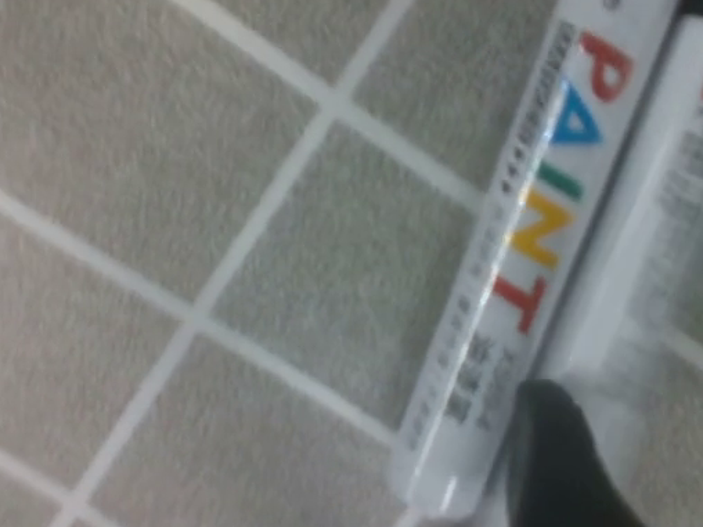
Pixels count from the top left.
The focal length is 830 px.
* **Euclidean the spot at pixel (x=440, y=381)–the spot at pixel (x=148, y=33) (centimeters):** 6.9
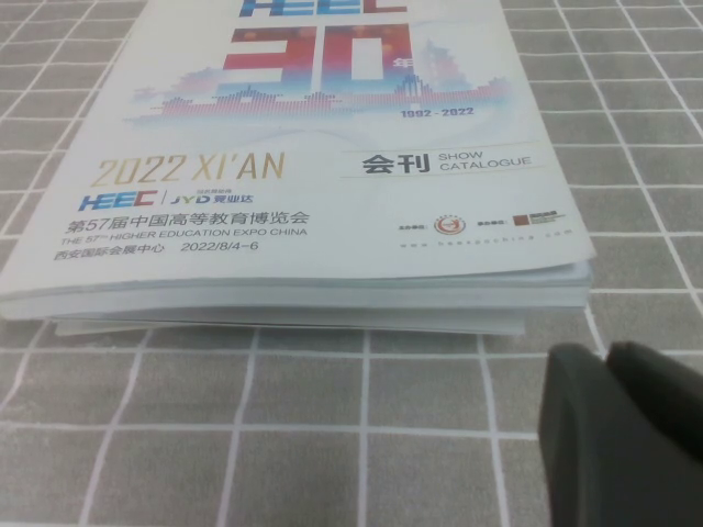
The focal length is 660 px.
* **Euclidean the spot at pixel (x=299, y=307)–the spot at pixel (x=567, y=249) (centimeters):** 9.7
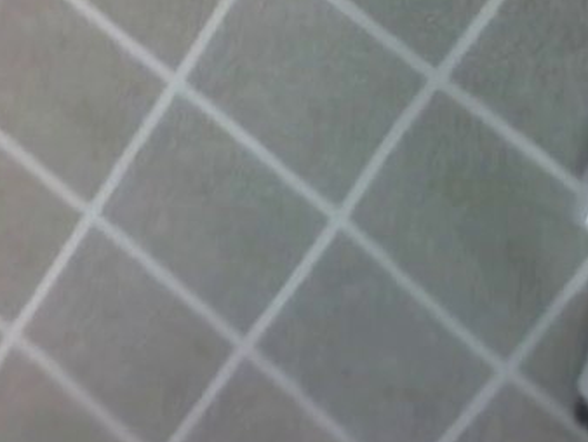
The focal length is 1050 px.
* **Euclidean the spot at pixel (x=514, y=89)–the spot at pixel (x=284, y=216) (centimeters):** 6.1
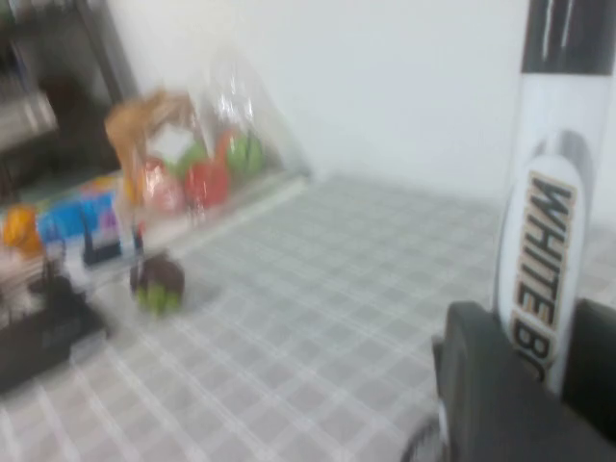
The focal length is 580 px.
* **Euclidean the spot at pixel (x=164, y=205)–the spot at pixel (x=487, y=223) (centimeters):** 60.4
